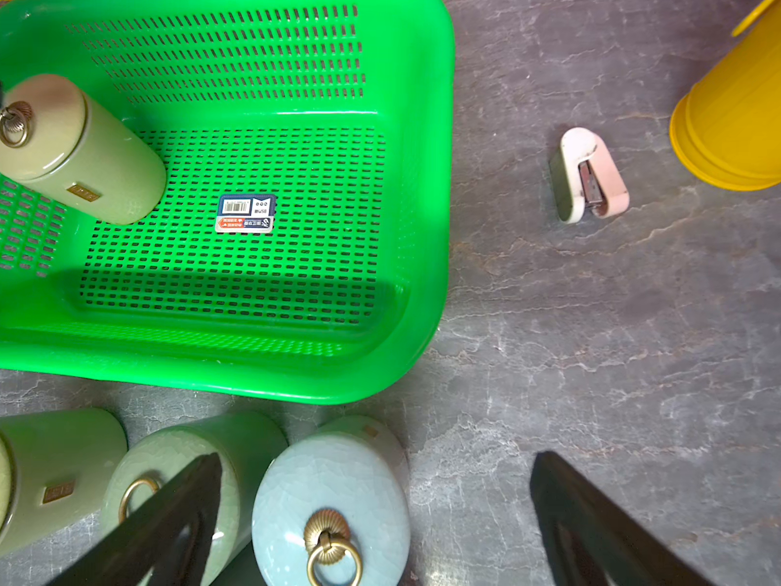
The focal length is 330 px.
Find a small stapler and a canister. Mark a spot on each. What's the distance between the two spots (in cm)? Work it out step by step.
Small stapler: pixel (587, 175), depth: about 25.1 cm
Canister: pixel (74, 153), depth: about 23.7 cm
Difference across the image: about 38.1 cm
Depth difference = 25.1 - 23.7 = 1.4 cm
Distance = sqrt(difference across the image^2 + depth difference^2) = sqrt(38.1^2 + 1.4^2) = 38.1 cm
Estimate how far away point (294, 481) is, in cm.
16.7
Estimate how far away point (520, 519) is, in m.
0.23
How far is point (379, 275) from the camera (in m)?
0.27
